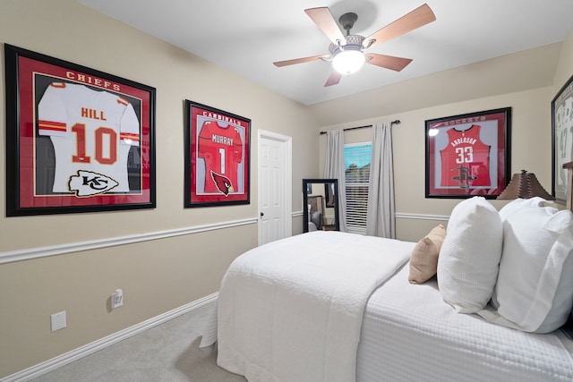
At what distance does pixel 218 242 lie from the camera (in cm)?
278

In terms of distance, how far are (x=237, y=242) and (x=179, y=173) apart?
1.12 metres

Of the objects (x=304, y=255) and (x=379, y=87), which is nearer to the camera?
(x=304, y=255)

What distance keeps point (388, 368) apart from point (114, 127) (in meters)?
2.43

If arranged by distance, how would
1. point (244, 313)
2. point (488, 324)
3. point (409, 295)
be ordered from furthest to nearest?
point (244, 313), point (409, 295), point (488, 324)

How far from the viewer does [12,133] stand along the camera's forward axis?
1515 mm

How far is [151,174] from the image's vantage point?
2.19 meters

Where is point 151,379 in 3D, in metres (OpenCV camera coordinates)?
(-0.87, 1.22, 1.55)

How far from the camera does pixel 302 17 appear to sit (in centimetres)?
194

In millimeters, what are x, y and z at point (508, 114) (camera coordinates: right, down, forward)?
(2673, -929, 2893)

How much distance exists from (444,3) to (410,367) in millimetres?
2375

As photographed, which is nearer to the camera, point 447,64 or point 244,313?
point 244,313

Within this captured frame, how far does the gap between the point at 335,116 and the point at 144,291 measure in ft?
11.9

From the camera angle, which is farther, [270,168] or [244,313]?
[270,168]

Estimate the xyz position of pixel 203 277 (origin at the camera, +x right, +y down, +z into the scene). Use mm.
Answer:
(-907, 951, 2625)

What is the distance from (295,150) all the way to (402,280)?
112 inches

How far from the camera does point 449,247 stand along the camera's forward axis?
1.17 metres

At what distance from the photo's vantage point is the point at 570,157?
1.97m

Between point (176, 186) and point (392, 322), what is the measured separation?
7.06ft

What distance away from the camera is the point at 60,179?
5.59ft

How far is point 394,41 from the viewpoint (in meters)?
2.26

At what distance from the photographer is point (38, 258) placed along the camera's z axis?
5.32ft

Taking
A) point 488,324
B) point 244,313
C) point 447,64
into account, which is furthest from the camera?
point 447,64
